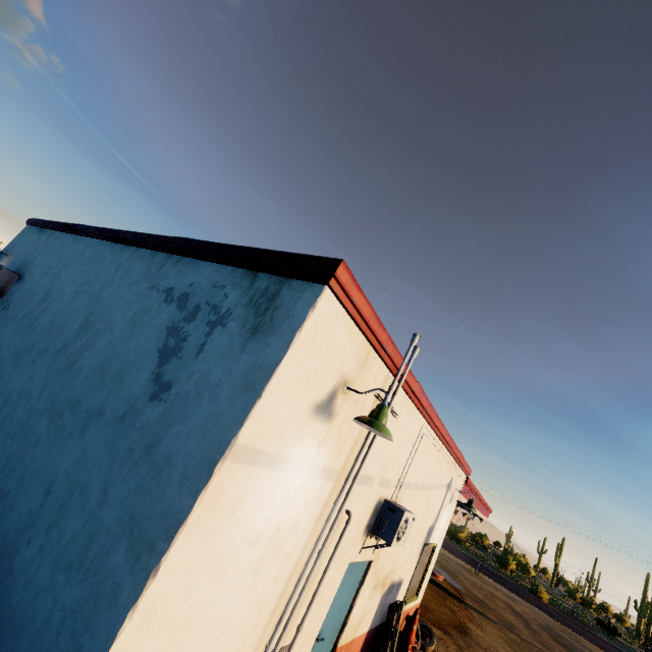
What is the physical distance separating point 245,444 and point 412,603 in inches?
390

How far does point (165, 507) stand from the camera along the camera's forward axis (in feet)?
8.44

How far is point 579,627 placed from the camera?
26062 millimetres

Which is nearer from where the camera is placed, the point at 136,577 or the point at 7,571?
the point at 136,577

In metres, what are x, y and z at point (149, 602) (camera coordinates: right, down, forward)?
(-1.27, 1.98, 2.34)

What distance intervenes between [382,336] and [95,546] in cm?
334

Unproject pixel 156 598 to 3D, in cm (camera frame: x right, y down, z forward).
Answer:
(-124, 199, 238)

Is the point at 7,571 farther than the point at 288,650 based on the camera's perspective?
No

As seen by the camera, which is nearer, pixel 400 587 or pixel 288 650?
pixel 288 650

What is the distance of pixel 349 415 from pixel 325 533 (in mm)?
1430

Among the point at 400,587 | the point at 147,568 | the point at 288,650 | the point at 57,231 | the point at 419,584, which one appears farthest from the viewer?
the point at 419,584

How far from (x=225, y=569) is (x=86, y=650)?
1.00 metres

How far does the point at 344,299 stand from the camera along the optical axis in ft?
10.6

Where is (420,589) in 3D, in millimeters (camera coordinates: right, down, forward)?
(2748, 7681, 9508)

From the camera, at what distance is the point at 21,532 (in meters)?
3.18

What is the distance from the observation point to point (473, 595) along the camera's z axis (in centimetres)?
1886

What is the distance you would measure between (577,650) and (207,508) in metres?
27.5

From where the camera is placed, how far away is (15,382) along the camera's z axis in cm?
503

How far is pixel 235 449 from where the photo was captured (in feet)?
8.67

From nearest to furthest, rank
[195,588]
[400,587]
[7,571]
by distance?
[195,588], [7,571], [400,587]

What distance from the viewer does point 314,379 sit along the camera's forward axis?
323 centimetres

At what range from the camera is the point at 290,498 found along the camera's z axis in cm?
340

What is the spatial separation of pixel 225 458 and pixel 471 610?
19.9 metres
